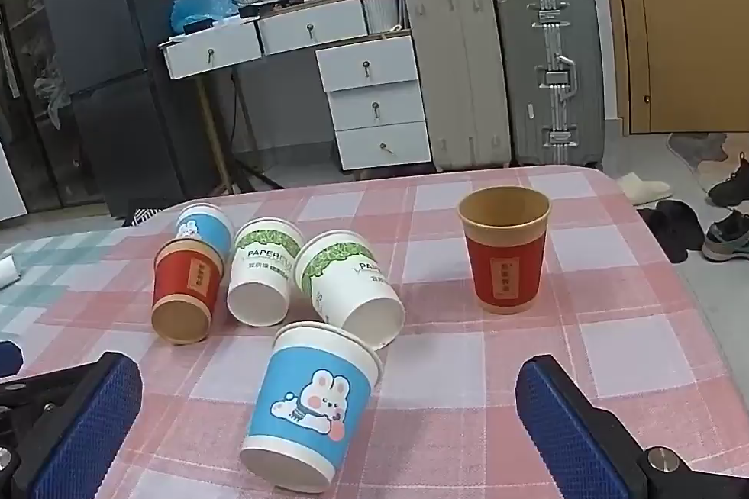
Question: When the blue-and-white cartoon cup @ [321, 374] is pulled away from the red cup @ [185, 264], which side of the blue-and-white cartoon cup @ [321, 374] goes first, right or left?
Answer: Right

Question: If a robot misplaced the red cup @ [185, 264] onto the blue-and-white cartoon cup @ [321, 374]'s location, which direction in the image fixes it, left or right?
Answer: Left

Question: If the blue-and-white cartoon cup @ [321, 374] were put where the red cup @ [185, 264] is and the red cup @ [185, 264] where the blue-and-white cartoon cup @ [321, 374] is, would the red cup @ [185, 264] be moving away from the camera?
Answer: No

